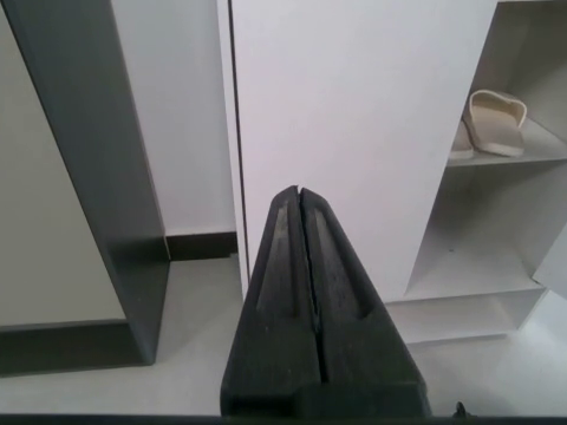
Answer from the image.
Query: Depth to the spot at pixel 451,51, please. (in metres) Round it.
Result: About 0.29 metres.
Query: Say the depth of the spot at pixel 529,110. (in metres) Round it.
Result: About 0.49 metres.
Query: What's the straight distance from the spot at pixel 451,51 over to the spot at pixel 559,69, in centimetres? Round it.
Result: About 25 centimetres.
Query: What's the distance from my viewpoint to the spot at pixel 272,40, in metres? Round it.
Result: About 0.26 metres.
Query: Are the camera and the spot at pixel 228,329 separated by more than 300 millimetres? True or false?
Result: True.
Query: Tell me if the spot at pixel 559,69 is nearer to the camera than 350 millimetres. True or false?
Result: False.
